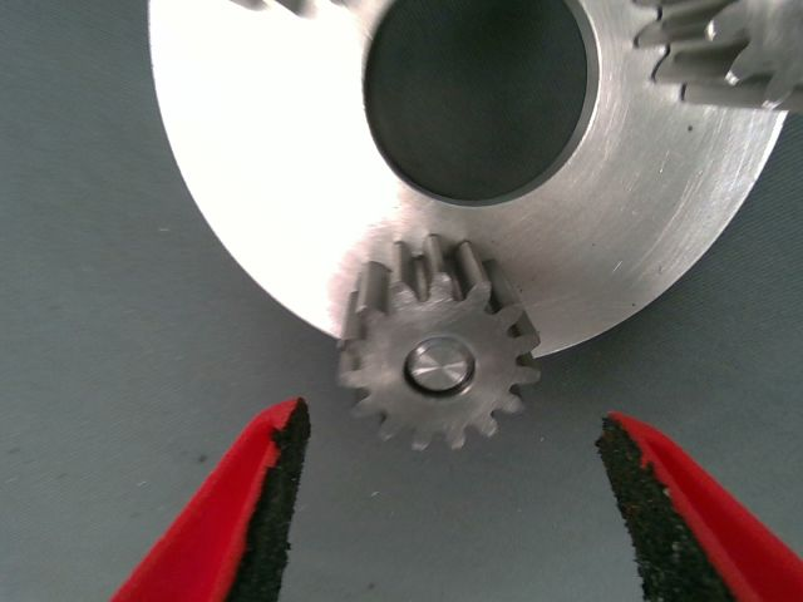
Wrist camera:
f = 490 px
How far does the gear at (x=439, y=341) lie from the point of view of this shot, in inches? roughly 3.8 inches
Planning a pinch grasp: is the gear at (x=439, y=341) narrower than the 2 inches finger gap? yep
